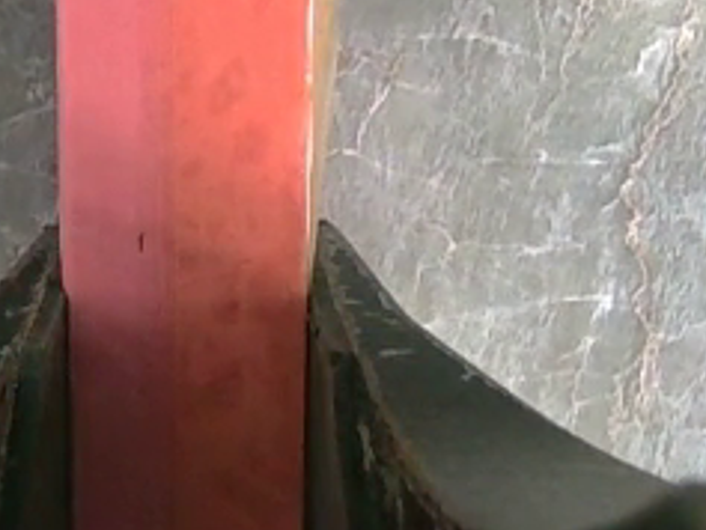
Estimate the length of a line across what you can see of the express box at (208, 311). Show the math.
Physical span ≈ 2.3 cm
Endpoints: (70, 311), (305, 311)
Apparent span = 305 - 70 = 235 px
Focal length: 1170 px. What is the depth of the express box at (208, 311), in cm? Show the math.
Distance from the camera = focal length × physical span / apparent span = 1170 × 2.3 / 235 = 11.5 cm
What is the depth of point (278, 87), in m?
0.114
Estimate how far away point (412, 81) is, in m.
0.194
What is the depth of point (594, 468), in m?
0.077
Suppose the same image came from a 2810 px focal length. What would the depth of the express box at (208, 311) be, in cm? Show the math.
Distance from the camera = focal length × physical span / apparent span = 2810 × 2.3 / 235 = 27.5 cm
